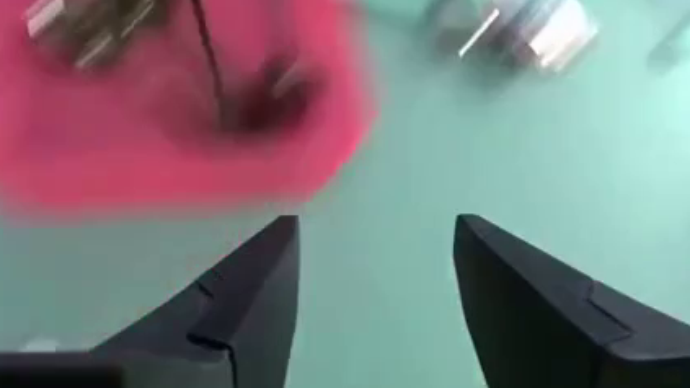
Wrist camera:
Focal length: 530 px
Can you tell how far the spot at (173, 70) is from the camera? about 30.3 cm
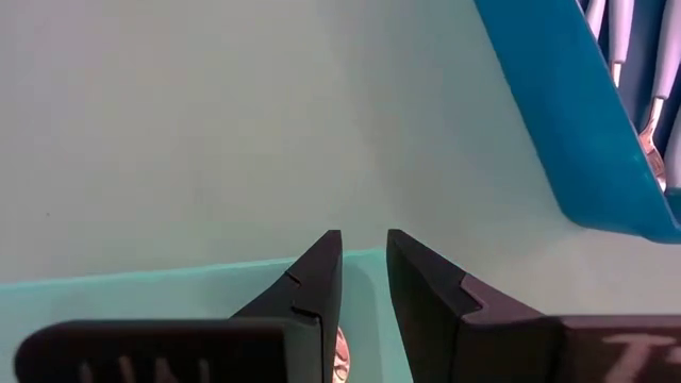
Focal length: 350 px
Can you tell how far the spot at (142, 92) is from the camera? about 19.5 cm
